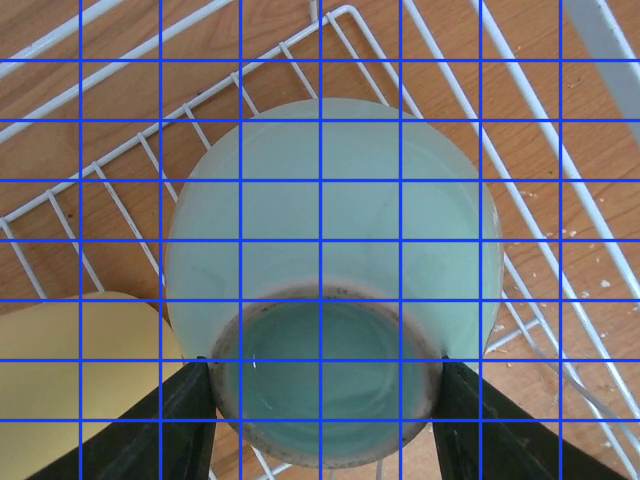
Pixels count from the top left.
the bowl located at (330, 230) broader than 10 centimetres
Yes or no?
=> no
